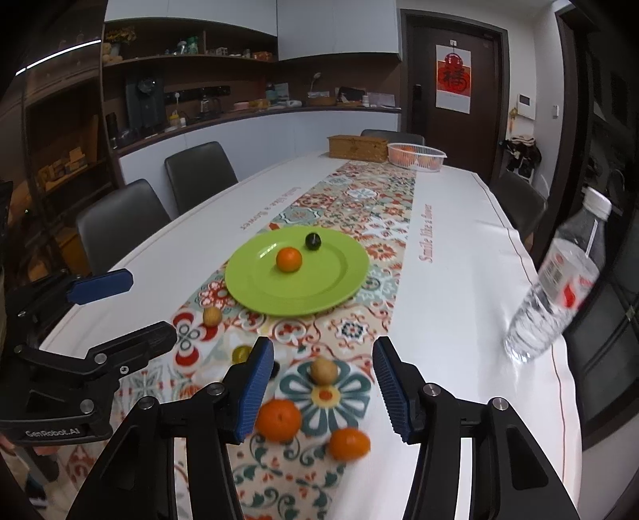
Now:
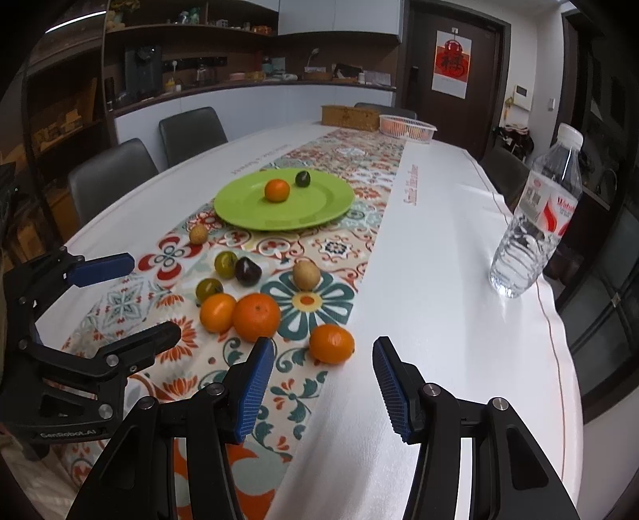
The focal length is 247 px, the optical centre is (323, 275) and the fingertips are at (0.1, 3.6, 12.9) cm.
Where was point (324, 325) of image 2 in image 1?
[344, 428]
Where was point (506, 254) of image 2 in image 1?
[523, 318]
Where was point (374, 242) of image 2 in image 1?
[391, 319]
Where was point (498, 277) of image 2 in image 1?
[513, 340]
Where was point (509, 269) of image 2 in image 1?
[525, 331]
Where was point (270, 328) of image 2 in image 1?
[293, 428]
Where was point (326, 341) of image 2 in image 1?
[344, 443]
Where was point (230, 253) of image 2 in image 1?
[246, 347]
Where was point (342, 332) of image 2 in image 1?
[360, 435]
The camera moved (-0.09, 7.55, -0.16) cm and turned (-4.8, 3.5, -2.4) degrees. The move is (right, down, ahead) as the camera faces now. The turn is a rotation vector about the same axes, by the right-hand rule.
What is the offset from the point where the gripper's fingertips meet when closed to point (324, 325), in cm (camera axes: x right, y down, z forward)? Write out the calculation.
In image 1: (344, 428)
Lens distortion: too large to triangulate
Depth ≈ 18.8 cm
Right of the camera = (x − centre x) × depth / focal length = (324 − 323) × 18.8 / 247 = 0.1 cm
Down from the camera = (y − centre y) × depth / focal length = (325 − 275) × 18.8 / 247 = 3.8 cm
Offset = (right, down, depth) − fingertips = (0.1, 3.8, 18.8) − (0.1, 3.6, 12.9) = (0.0, 0.2, 5.9) cm
Between the fingers? no
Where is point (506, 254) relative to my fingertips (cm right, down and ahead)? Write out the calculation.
In image 1: (523, 318)
Lens distortion: too large to triangulate
Depth ≈ 23.3 cm
Right of the camera ≈ 21.7 cm
Down from the camera ≈ -2.5 cm
Offset = (right, down, depth) − fingertips = (21.7, -2.5, 23.3) − (0.1, 3.6, 12.9) = (21.6, -6.1, 10.4) cm
Between the fingers? no
